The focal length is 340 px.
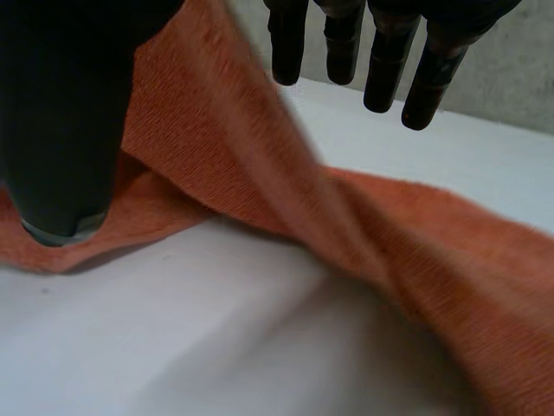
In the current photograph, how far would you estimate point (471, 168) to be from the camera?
16.09 inches

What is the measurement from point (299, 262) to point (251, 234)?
0.145 feet

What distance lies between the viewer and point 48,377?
0.541 ft

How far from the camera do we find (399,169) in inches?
15.39

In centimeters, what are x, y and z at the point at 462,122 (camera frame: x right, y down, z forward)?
(32.6, -14.2, 58.5)

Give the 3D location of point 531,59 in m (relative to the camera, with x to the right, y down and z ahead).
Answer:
(0.411, -0.233, 0.541)

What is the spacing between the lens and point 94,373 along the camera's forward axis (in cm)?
16.8

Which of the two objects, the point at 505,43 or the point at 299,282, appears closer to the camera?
the point at 299,282

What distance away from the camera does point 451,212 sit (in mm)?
299

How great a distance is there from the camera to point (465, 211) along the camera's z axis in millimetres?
301

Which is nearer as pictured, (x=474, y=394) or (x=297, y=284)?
(x=474, y=394)

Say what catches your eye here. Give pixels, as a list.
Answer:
- towel (415, 251)

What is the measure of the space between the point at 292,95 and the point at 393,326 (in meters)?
0.53

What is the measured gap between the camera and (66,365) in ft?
0.56

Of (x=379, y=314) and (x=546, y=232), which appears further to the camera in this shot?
(x=546, y=232)

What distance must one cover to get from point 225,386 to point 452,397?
11.2 cm

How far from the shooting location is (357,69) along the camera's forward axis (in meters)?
0.72

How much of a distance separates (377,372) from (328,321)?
0.123 ft
